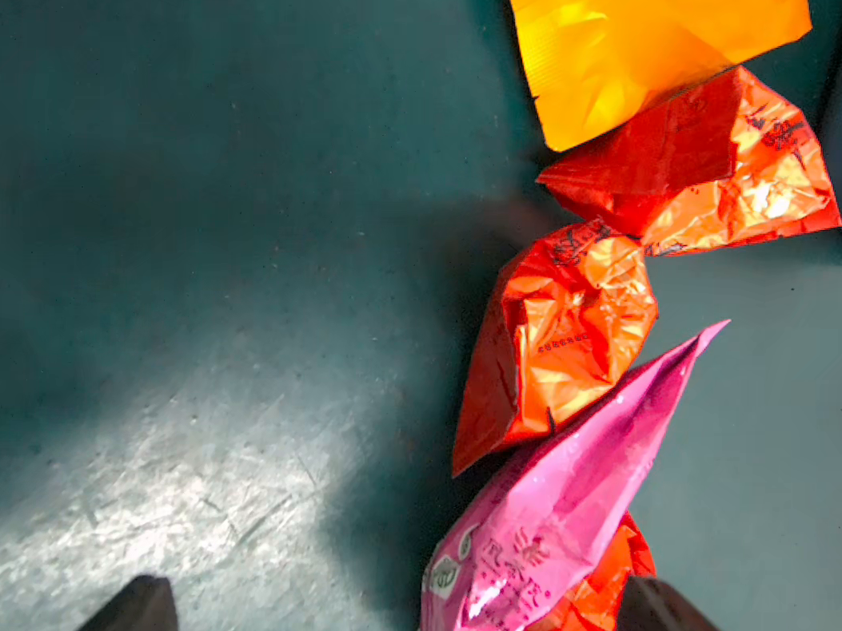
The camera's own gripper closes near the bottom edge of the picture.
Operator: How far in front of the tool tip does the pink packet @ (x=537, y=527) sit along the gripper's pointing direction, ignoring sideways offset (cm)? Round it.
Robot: 5 cm
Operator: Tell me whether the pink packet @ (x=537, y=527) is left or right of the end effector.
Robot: right
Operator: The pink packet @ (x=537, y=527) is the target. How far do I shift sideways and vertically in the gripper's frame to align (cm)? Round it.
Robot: right: 4 cm; down: 3 cm
